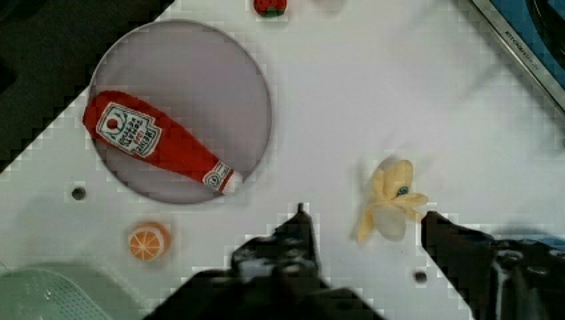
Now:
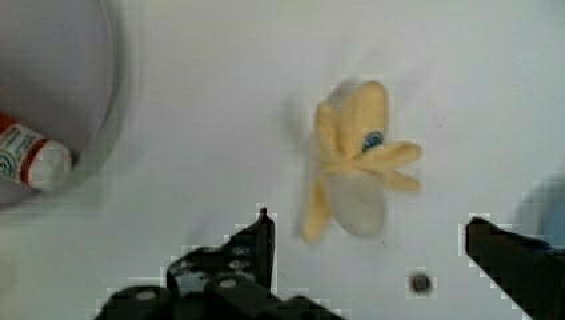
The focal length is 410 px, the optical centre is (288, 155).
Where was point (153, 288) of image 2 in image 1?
on the gripper
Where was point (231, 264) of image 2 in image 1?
on the gripper
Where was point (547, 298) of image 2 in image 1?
on the gripper
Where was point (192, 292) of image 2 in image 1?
on the gripper
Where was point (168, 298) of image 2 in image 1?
on the gripper
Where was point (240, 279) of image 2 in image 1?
on the gripper
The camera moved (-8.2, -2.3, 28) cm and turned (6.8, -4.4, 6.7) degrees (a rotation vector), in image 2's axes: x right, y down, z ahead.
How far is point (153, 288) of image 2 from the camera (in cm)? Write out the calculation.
Same point in image 1: it moves with the camera, so can't triangulate
Depth ≈ 9.9 cm
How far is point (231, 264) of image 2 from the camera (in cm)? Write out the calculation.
Same point in image 1: it moves with the camera, so can't triangulate
Depth ≈ 12.2 cm
